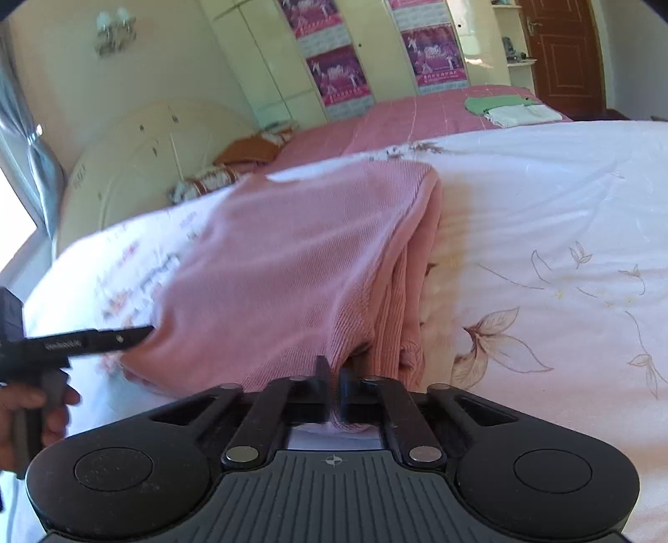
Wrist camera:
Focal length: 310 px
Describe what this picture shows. A black gripper is held over a bed with a patterned white sheet and a folded pink cloth on it, while a hand holds another black device at the left.
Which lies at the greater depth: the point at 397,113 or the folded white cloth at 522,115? point at 397,113
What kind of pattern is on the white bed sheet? Flowers and leaves
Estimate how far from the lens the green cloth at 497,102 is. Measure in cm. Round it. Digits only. 106
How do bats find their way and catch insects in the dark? Many bats make high-pitched sounds and listen for the echoes.
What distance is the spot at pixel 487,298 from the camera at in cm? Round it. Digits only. 18
